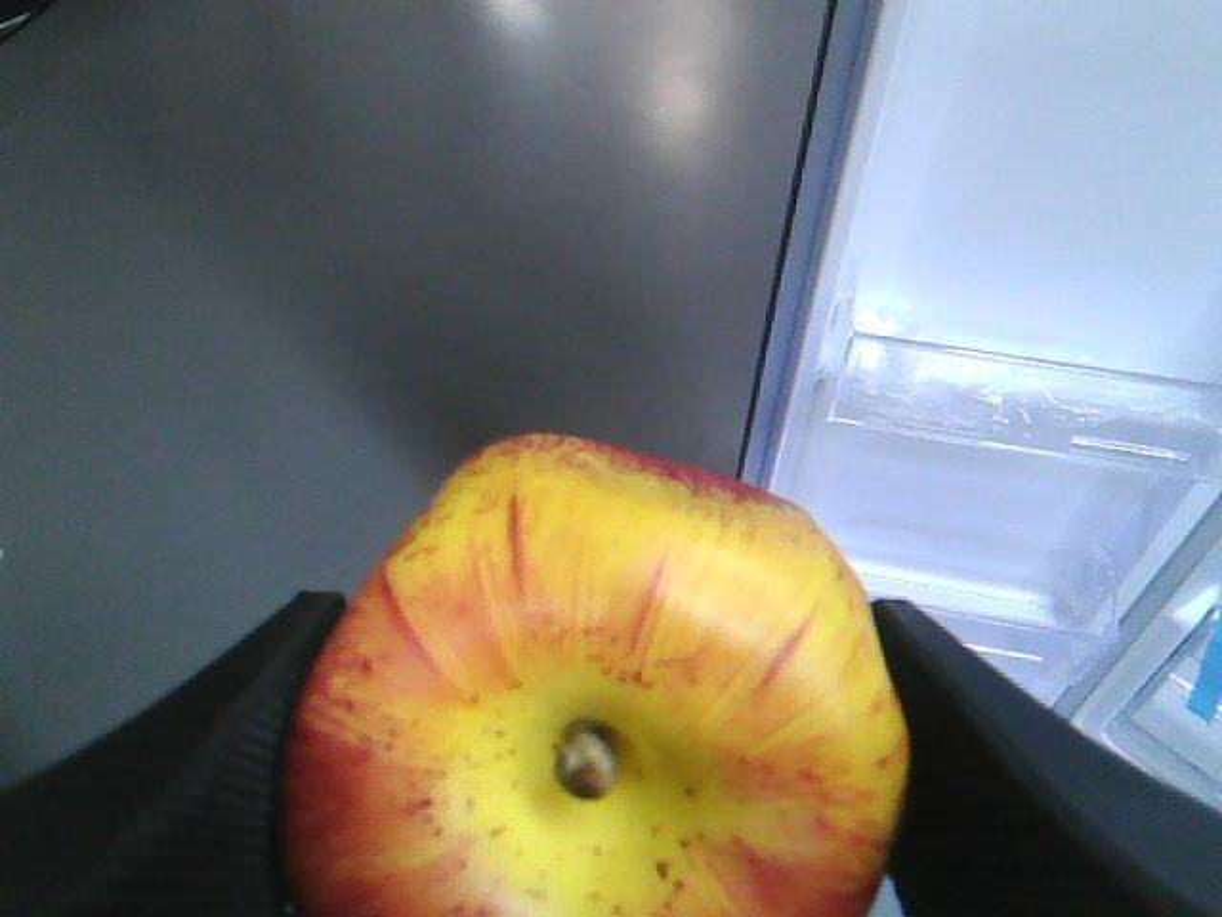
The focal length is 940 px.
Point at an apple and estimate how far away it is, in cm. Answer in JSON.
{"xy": [600, 696], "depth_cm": 9.5}
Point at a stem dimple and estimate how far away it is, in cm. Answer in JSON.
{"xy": [587, 755], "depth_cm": 9.5}
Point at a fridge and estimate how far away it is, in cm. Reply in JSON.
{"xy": [990, 386], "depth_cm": 62.3}
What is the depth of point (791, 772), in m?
0.093
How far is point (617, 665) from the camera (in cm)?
9.4
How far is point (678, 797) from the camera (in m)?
0.095
